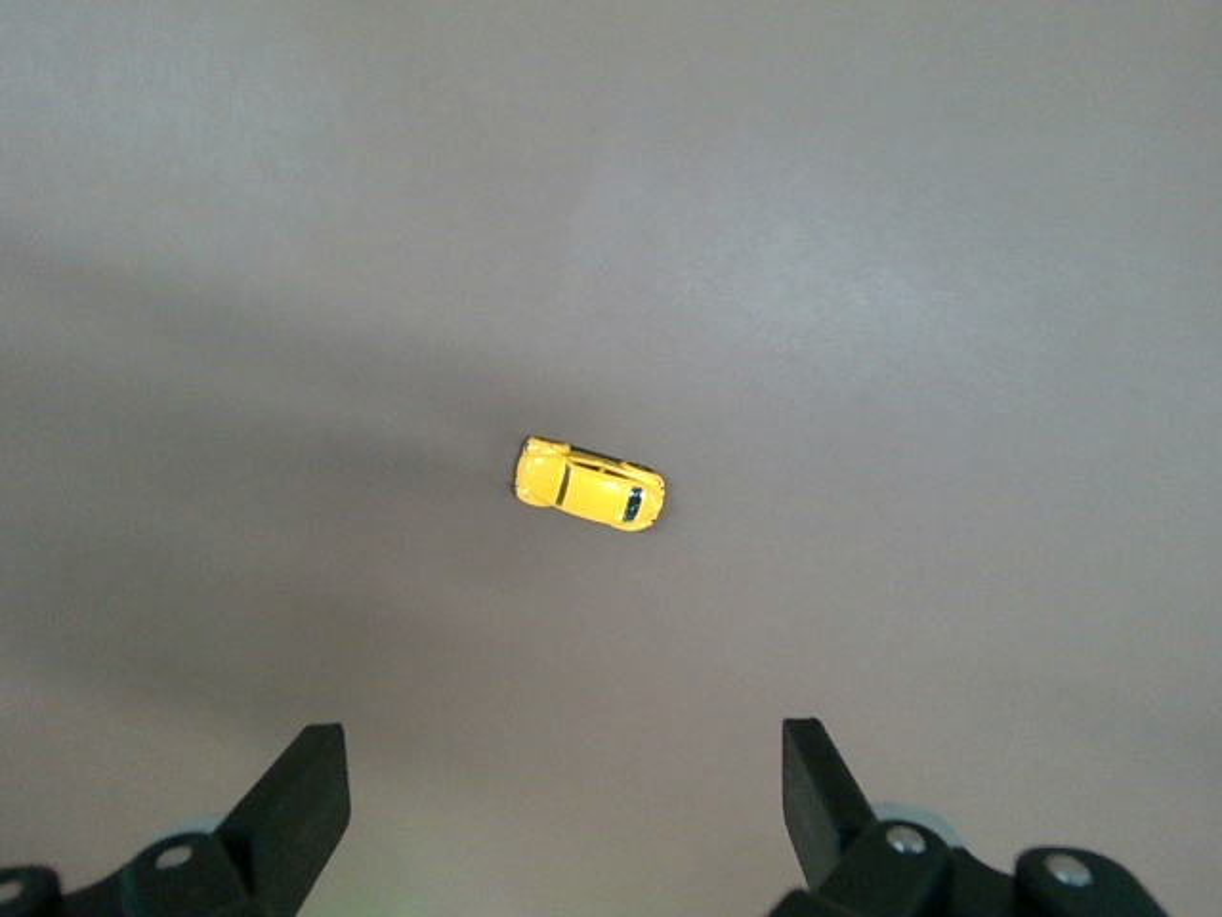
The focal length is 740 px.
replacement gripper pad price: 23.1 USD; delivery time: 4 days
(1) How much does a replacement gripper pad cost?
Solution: 23.1 USD
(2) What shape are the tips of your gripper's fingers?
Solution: They are angular and taper towards a narrow end.
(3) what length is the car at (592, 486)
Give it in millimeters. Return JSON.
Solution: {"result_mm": 104}
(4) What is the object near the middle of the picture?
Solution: A toy car
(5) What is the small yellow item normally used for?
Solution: Playing with
